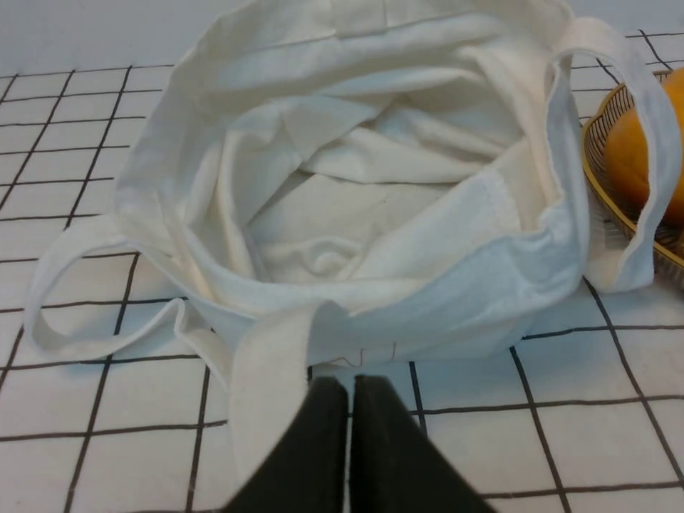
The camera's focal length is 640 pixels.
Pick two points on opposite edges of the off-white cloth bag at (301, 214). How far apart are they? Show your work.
Real size ≈ 26.5 cm
Edges: (37, 343), (636, 52)
Apparent size = √((636 − 37)² + (343 − 52)²) = 666 px
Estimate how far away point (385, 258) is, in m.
0.25
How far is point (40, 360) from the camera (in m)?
0.30
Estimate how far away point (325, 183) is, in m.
0.38
